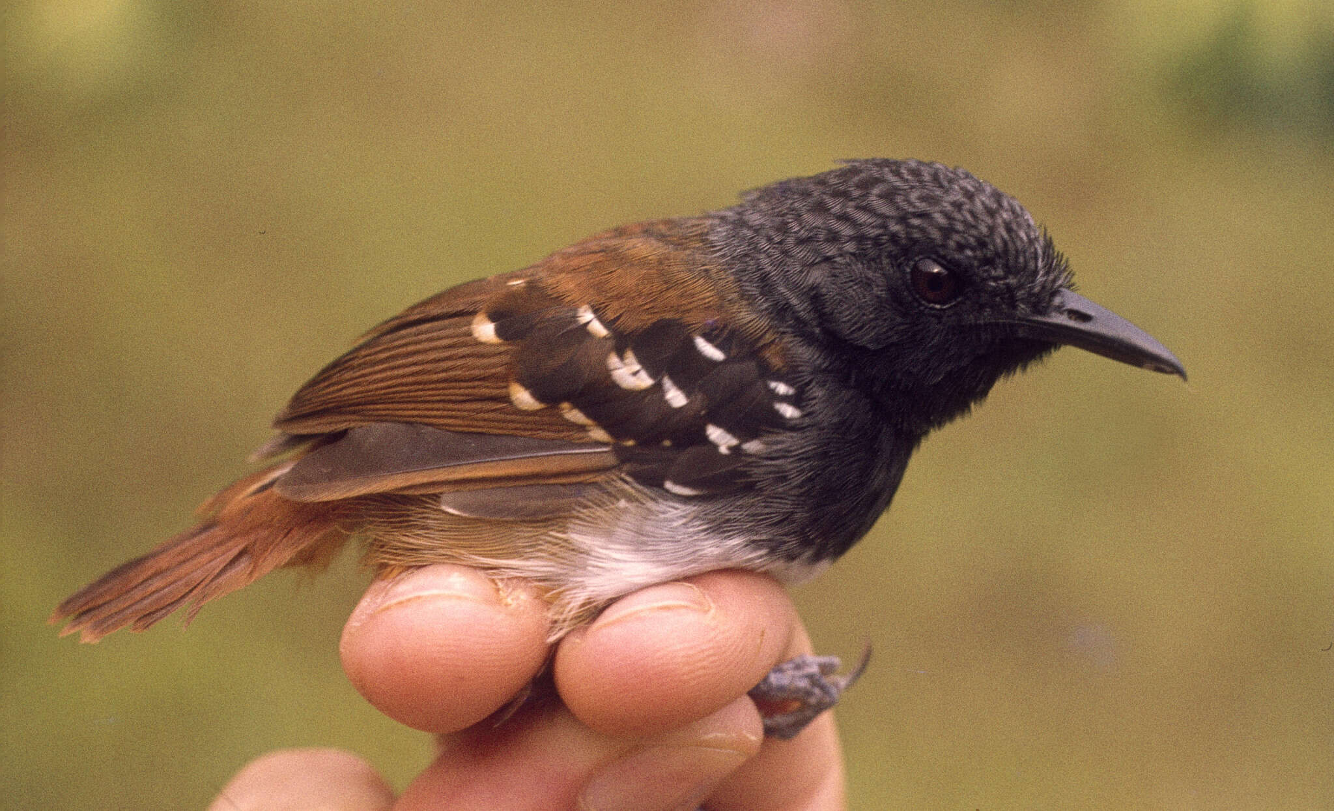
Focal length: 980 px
what depth is the small bird seen at x=652, y=408 at
(Unit: metres) Number only.
0.107

